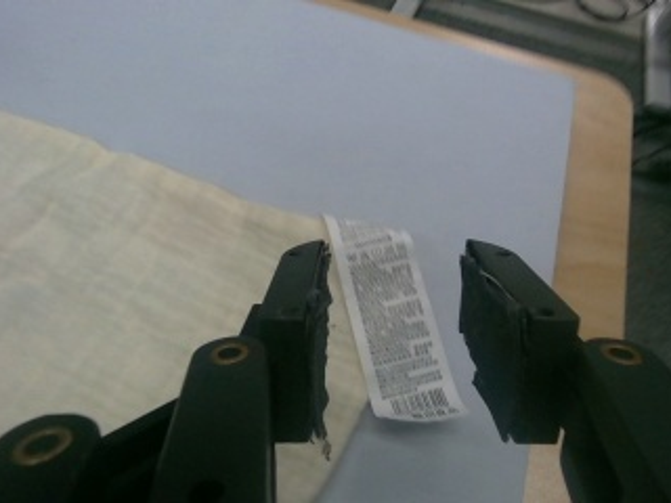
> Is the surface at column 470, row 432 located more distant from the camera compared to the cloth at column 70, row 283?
no
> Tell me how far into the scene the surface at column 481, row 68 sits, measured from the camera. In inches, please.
9.2 inches
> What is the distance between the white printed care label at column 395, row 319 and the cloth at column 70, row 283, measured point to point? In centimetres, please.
12.4 centimetres
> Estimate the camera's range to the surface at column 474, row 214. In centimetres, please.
19.1 centimetres
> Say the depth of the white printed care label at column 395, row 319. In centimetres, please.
16.8 centimetres
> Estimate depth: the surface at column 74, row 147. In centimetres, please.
20.8 centimetres
